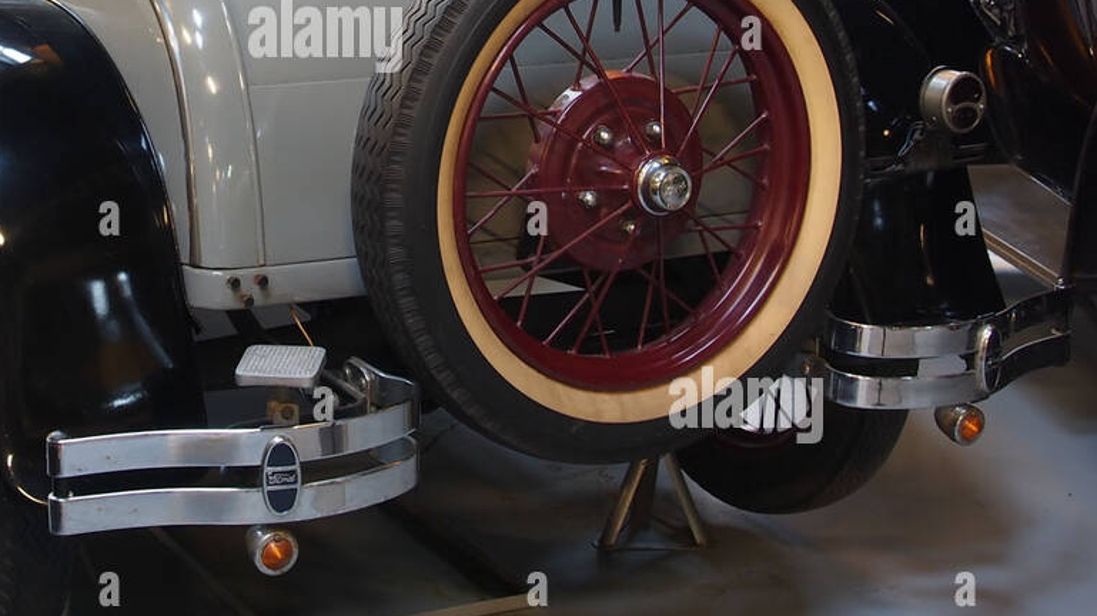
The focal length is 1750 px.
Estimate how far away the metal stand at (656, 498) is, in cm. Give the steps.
Edges: (596, 542), (708, 542)
True span: about 20.4 cm
Apparent span = 708 - 596 = 112 px
Distance = focal length * true span / apparent span = 1750 * 20.4 / 112 = 318.8 cm
